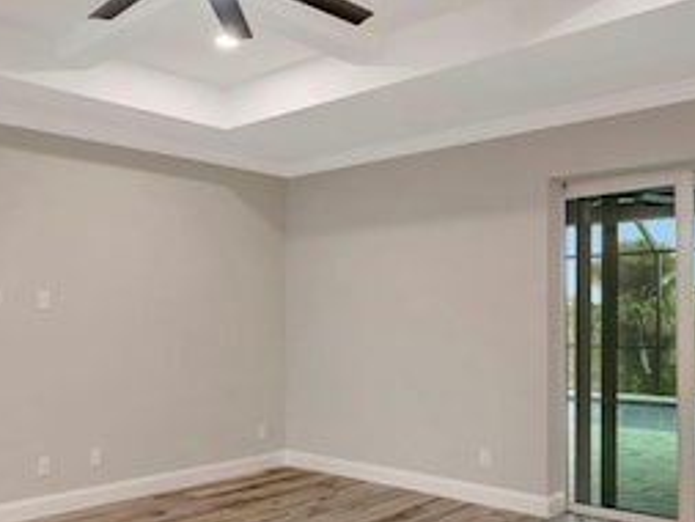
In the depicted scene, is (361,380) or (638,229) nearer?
(638,229)

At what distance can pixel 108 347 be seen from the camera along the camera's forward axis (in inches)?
203

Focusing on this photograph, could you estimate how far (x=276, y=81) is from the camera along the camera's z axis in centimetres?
507

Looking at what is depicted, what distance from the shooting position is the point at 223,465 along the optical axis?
582cm

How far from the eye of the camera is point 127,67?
4.83 m

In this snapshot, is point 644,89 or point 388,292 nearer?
point 644,89

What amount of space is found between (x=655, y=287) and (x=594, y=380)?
773mm

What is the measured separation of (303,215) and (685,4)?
12.5 feet

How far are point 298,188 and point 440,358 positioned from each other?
224cm

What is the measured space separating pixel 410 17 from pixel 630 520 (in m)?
3.57

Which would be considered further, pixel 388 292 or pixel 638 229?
pixel 388 292

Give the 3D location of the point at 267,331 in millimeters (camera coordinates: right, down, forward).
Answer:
(-773, 681, 6375)

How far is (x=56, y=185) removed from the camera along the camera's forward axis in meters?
4.97

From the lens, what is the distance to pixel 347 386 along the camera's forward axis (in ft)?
19.7

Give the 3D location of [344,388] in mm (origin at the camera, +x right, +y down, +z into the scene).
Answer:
(-50, 1156, 6034)

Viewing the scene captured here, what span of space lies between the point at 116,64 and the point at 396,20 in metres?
1.95

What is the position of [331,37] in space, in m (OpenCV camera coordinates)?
(-0.12, -1.27, 4.09)

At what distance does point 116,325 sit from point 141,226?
82cm

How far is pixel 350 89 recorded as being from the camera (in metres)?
4.60

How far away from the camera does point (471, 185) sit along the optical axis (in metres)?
5.40

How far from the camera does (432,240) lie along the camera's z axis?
557 centimetres
